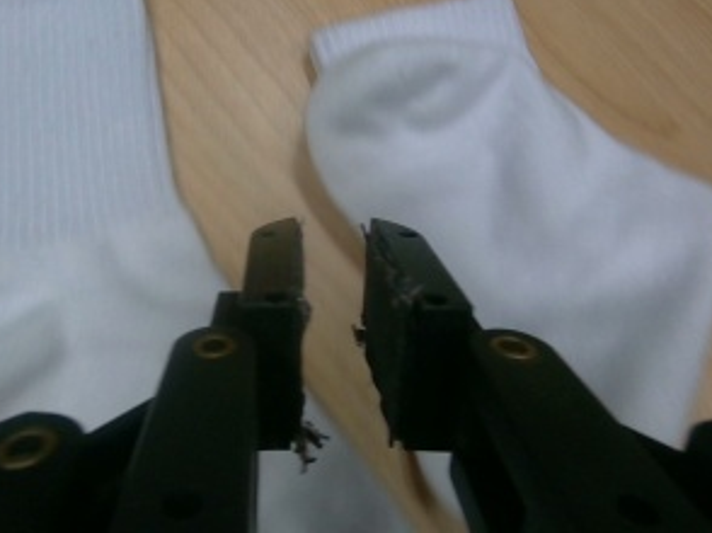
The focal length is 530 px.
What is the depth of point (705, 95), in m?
0.177
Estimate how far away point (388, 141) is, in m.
0.154
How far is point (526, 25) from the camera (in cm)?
17.9
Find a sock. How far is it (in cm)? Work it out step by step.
Location: (577, 236)
Edge pixels: (340, 25), (703, 364)
Span in the image = √((703 − 340)² + (364 − 25)²) = 497 px
Real span ≈ 14.6 cm
Distance from the camera = focal length × real span ÷ span in the image = 530 × 14.6 ÷ 497 = 15.6 cm
